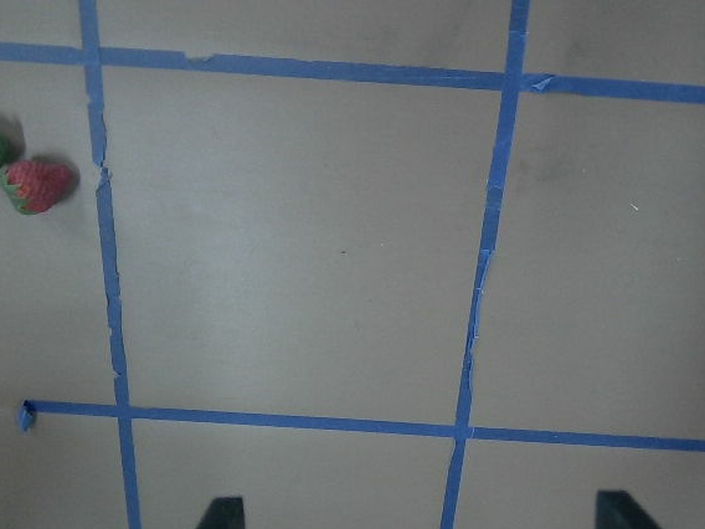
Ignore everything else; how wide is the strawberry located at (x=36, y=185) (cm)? The real width of the strawberry located at (x=36, y=185) is roughly 3.7cm.
